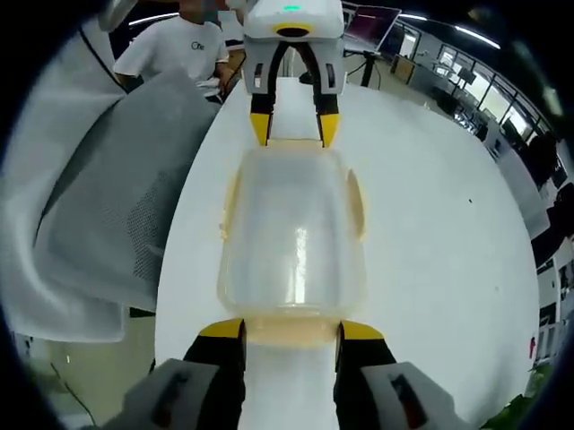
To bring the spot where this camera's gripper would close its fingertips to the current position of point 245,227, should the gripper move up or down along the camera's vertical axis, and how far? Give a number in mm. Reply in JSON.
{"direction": "up", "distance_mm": 55}

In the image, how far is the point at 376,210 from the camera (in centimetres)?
25.4

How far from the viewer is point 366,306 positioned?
19.4 centimetres

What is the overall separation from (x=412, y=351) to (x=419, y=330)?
0.03m

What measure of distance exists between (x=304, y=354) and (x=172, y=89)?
48.5cm

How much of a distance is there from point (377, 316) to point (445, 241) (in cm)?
18.5

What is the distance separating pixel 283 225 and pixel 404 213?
194 mm

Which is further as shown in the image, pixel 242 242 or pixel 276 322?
pixel 242 242

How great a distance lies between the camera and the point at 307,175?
22.5 centimetres

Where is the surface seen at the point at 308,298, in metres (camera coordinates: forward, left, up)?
(0.170, -0.020, -0.068)

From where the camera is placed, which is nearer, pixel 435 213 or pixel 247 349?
pixel 247 349

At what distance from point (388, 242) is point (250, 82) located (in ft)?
0.84

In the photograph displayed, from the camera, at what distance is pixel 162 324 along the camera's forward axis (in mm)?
170

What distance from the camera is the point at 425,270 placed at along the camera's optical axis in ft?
0.70

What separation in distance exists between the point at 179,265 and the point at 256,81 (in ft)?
0.75

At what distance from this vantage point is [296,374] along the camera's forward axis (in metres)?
0.16

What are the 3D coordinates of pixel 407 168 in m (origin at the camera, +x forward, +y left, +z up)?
(0.303, -0.234, 0.115)

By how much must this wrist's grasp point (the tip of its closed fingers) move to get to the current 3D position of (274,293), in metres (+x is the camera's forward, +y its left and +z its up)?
(0.043, 0.023, -0.007)

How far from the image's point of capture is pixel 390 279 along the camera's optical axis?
0.21 metres

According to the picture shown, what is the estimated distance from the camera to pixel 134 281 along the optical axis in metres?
0.17

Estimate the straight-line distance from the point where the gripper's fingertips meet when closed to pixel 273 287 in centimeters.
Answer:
5.4

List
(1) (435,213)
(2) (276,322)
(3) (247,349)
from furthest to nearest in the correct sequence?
(1) (435,213) → (3) (247,349) → (2) (276,322)

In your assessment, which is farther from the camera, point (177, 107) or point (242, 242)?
point (177, 107)

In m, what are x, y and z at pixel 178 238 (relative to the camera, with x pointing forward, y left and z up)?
(0.222, 0.146, -0.015)

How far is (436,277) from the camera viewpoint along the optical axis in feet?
0.69

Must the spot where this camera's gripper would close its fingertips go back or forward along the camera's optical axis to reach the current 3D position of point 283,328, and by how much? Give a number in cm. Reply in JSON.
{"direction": "back", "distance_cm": 1.8}

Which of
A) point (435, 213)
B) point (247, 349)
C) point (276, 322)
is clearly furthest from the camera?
point (435, 213)
